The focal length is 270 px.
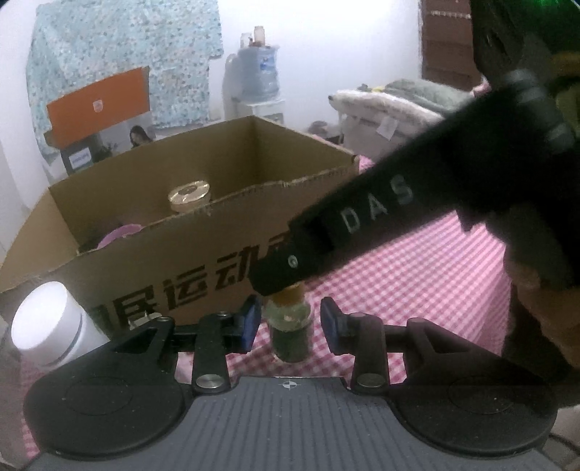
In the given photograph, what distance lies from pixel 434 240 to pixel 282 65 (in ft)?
6.429

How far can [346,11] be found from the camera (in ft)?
5.555

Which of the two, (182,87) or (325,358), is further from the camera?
(182,87)

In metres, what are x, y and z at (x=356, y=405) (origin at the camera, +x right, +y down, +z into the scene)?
(0.015, 0.038, 0.053)

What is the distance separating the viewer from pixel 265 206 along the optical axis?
0.581 feet

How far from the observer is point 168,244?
15.4 cm

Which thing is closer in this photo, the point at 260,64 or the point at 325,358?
the point at 325,358

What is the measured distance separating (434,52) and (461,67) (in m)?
0.376

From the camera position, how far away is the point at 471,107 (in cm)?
4.0

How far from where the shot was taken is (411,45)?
2217mm

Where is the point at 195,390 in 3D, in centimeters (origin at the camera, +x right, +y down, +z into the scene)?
(-2.4, 3.8, 5.8)

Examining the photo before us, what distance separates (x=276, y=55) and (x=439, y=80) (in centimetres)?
200.0

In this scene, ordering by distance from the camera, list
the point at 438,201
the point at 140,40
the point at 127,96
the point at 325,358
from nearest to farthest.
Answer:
1. the point at 438,201
2. the point at 325,358
3. the point at 127,96
4. the point at 140,40

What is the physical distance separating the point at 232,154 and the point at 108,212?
192 millimetres

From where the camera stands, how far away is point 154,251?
15.1cm

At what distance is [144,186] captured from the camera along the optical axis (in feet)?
1.054

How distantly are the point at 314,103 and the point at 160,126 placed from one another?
123.2cm

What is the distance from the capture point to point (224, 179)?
377 mm

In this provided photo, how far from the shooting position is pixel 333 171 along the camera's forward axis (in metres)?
0.190

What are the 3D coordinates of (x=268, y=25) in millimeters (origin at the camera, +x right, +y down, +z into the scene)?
(-175, -1519, 1506)

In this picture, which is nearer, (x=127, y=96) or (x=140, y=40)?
(x=127, y=96)

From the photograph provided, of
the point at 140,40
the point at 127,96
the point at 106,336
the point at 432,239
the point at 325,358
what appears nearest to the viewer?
the point at 106,336

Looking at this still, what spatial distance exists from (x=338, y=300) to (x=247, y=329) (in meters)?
0.140
